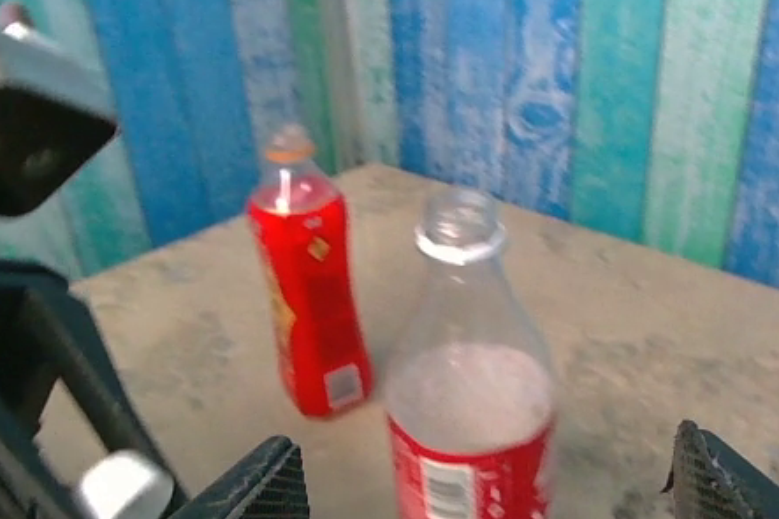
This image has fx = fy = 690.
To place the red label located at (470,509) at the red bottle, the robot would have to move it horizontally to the left in the image.
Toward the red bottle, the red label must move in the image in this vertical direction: up.
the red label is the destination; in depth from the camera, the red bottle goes closer
